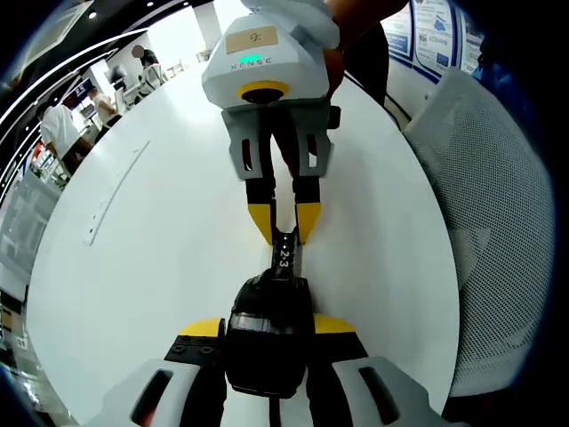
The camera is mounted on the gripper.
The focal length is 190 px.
(1) What's the range from the camera to the spot at (153, 157)?
Solution: About 32.2 centimeters.
(2) Depth ordering question: the spot at (212, 228) in front of the black tape measure case at pixel (269, 335) relative to the camera? Reply YES or NO.
Solution: NO.
(3) Who's farther from the camera here, the spot at (381, 328) or the spot at (114, 193)?
Solution: I'd go with the spot at (114, 193).
(4) Compute the depth of the spot at (215, 257) in camera coordinates.
Solution: 19.2 centimeters from the camera.
(5) Distance from camera to the spot at (242, 242): does it exceed 11 centimeters? Reply YES or NO.
Solution: YES.
(6) In this picture, how far from the camera is the spot at (356, 209)?
Solution: Depth: 19.9 centimeters.
(7) Distance, the black tape measure case at pixel (269, 335) to the spot at (114, 193)?
Solution: About 41.7 centimeters, straight-line.
